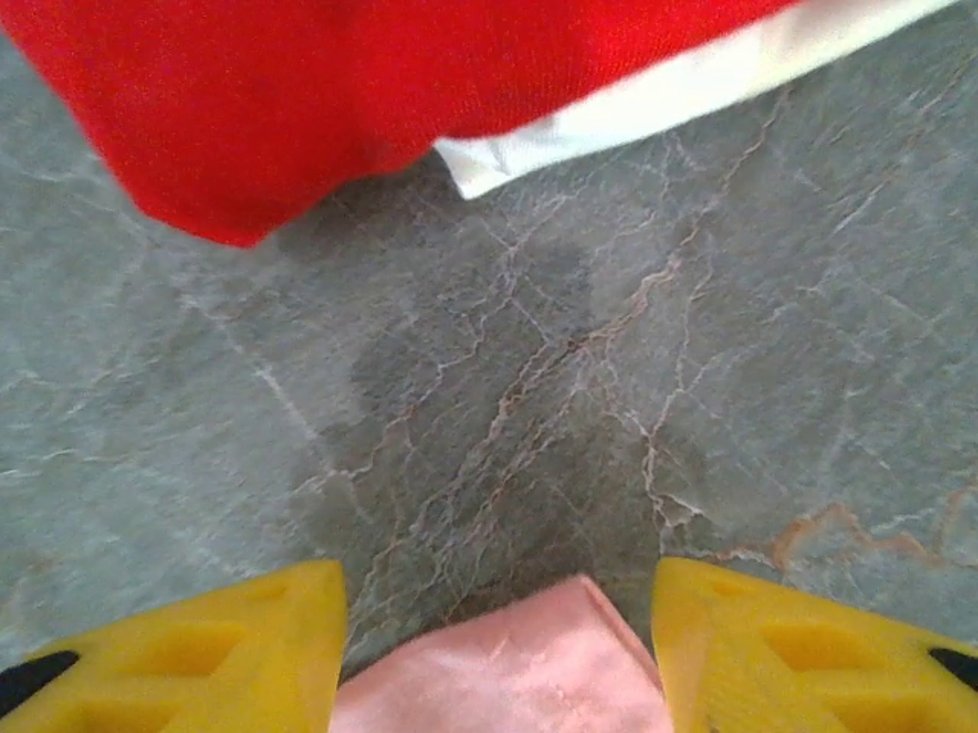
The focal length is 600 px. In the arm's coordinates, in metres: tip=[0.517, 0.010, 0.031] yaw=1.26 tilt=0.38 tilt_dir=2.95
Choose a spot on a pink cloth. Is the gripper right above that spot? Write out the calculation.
Pink cloth: at (552, 663)
Going straight down, the gripper lands at: (500, 560)
Error right in the picture ≈ 0.009 m
Error up in the picture ≈ -0.019 m
Picture right, in the arm's axes = (cos(yaw), sin(yaw)) = (cos(1.26), sin(1.26)) = (0.306, 0.952)
Picture up, in the arm's axes = (-sin(yaw), cos(yaw)) = (-0.952, 0.306)
Move = error right × picture right + error up × picture up = 0.009 × (0.306, 0.952) + (-0.019) × (-0.952, 0.306) = (0.021, 0.003) m
Goal = tip + move = (0.517, 0.010) + (0.021, 0.003) = (0.538, 0.013) m
Length of the move = √(0.021² + 0.003²) = 0.021 m
Lined up (within 0.02 m)? 0.021 ≥ 0.02, so no
